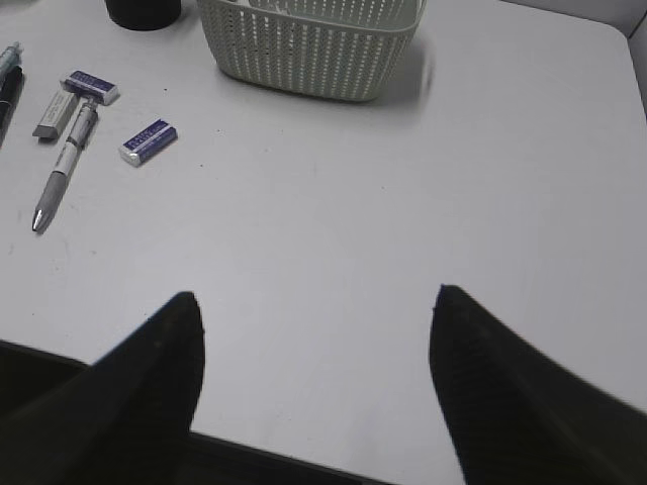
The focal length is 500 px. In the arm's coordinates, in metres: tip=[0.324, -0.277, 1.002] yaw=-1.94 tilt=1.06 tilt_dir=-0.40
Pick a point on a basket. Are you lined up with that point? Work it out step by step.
Basket: pixel (308, 41)
Spot straight below the gripper: (295, 484)
Gap right in the picture ~ 0.006 m
Gap up in the picture ~ 0.334 m
Picture right, in the arm's axes = (cos(yaw), sin(yaw)) = (cos(-1.94), sin(-1.94)) = (-0.361, -0.933)
Picture up, in the arm's axes = (-sin(yaw), cos(yaw)) = (0.933, -0.361)
Move = gap right * picture right + gap up * picture up = 0.006 * (-0.361, -0.933) + 0.334 * (0.933, -0.361) = (0.309, -0.126) m
Target = tip + move = (0.324, -0.277) + (0.309, -0.126) = (0.633, -0.403) m
Length of the move = sqrt(0.309**2 + (-0.126)**2) = 0.334 m
Lined up (within 0.02 m)? 0.334 >= 0.02, so no
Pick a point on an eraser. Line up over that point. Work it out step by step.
Eraser: pixel (148, 141)
Spot straight below the gripper: (295, 484)
Gap right in the picture ~ -0.129 m
Gap up in the picture ~ 0.262 m
Picture right, in the arm's axes = (cos(yaw), sin(yaw)) = (cos(-1.94), sin(-1.94)) = (-0.361, -0.933)
Picture up, in the arm's axes = (-sin(yaw), cos(yaw)) = (0.933, -0.361)
Move = gap right * picture right + gap up * picture up = -0.129 * (-0.361, -0.933) + 0.262 * (0.933, -0.361) = (0.291, 0.026) m
Target = tip + move = (0.324, -0.277) + (0.291, 0.026) = (0.615, -0.251) m
Length of the move = sqrt(0.291**2 + 0.026**2) = 0.292 m
Lined up to begin with (within 0.02 m)? 0.292 >= 0.02, so no
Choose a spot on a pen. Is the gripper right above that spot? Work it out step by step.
Pen: pixel (66, 172)
Spot straight below the gripper: (295, 484)
Gap right in the picture ~ -0.189 m
Gap up in the picture ~ 0.228 m
Picture right, in the arm's axes = (cos(yaw), sin(yaw)) = (cos(-1.94), sin(-1.94)) = (-0.361, -0.933)
Picture up, in the arm's axes = (-sin(yaw), cos(yaw)) = (0.933, -0.361)
Move = gap right * picture right + gap up * picture up = -0.189 * (-0.361, -0.933) + 0.228 * (0.933, -0.361) = (0.281, 0.094) m
Target = tip + move = (0.324, -0.277) + (0.281, 0.094) = (0.605, -0.183) m
Length of the move = sqrt(0.281**2 + 0.094**2) = 0.296 m
Lined up (within 0.02 m)? 0.296 >= 0.02, so no
